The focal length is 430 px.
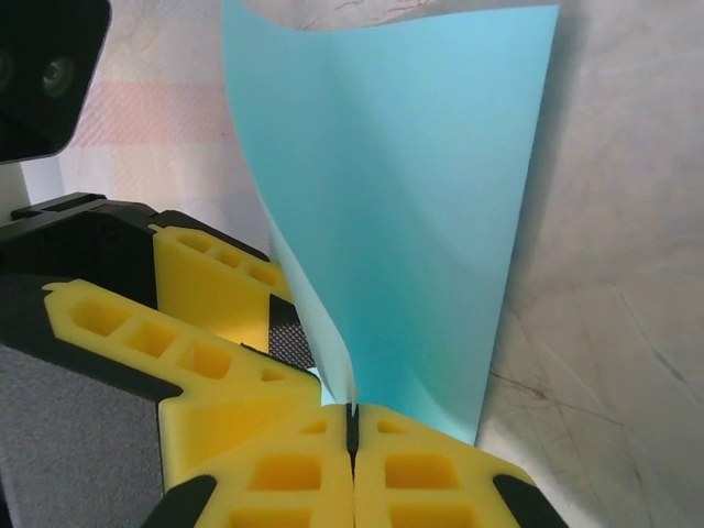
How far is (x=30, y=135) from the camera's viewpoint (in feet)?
0.34

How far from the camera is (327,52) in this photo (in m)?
0.11

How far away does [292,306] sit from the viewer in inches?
5.13

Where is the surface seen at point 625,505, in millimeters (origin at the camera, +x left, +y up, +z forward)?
(-49, -42, 75)

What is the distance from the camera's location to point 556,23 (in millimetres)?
68

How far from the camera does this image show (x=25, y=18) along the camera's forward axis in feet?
0.29

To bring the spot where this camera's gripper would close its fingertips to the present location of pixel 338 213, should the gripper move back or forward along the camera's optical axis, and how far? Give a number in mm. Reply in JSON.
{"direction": "forward", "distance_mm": 23}

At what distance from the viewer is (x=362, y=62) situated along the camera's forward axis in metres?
0.10

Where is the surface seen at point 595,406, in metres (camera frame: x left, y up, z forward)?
(-0.044, -0.025, 0.075)

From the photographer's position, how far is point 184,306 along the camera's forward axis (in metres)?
0.13

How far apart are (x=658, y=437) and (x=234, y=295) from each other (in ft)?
0.34

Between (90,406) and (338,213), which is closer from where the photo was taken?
(90,406)

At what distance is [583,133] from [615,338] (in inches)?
1.32

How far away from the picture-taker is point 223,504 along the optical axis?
0.184 feet

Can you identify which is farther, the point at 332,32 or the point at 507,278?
the point at 332,32

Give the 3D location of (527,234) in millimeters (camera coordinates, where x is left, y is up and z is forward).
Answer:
(-33, 6, 79)

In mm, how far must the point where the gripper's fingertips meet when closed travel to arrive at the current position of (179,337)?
43

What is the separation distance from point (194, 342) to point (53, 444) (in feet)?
0.10

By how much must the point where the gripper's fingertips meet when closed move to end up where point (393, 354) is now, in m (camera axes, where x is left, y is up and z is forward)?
(-0.010, 0.012, 0.018)

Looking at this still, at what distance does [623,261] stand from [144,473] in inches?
3.63

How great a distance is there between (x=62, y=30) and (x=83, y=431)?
0.09 metres

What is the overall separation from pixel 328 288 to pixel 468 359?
4.7cm

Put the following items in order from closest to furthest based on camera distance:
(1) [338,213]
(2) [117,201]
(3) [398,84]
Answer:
(3) [398,84]
(1) [338,213]
(2) [117,201]

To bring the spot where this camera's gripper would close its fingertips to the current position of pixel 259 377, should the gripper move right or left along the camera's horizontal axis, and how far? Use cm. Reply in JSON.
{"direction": "left", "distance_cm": 2.1}

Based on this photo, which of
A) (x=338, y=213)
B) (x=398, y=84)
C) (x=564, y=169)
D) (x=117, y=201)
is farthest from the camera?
(x=117, y=201)

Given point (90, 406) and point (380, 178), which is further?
point (380, 178)

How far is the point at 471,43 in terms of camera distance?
0.08 meters
